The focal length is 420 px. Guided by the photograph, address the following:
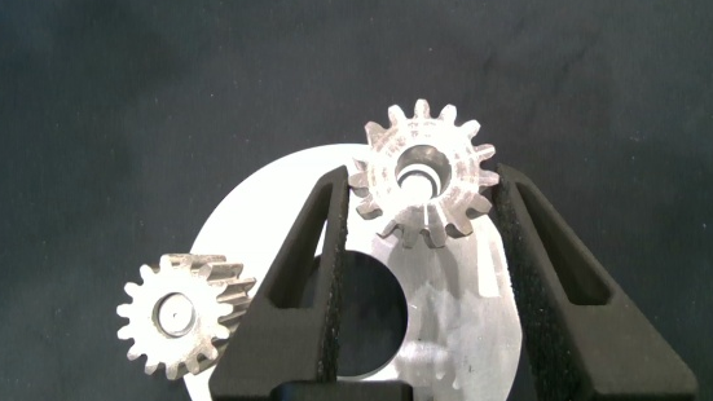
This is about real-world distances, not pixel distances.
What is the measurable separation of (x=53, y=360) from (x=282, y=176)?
0.419ft

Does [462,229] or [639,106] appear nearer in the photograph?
[462,229]

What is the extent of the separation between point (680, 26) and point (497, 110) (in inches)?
3.31

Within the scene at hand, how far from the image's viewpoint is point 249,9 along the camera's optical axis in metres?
0.20

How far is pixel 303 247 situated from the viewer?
0.09 meters

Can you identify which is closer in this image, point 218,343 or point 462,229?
point 462,229

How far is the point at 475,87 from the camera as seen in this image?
0.17 metres

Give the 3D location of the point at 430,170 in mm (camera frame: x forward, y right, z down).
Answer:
(114, 20, -8)

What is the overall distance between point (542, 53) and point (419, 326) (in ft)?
0.41

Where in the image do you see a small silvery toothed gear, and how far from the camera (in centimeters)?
(422, 176), 11.6 centimeters

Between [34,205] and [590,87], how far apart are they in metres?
0.25

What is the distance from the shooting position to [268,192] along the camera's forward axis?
0.17 metres

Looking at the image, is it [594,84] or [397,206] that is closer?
[397,206]

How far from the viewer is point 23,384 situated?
18.8 cm

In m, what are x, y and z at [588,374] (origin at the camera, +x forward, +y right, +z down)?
(0.063, 0.036, 0.027)

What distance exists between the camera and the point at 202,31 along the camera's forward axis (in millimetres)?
198

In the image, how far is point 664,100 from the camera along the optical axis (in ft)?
0.54

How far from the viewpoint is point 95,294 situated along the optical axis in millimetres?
189
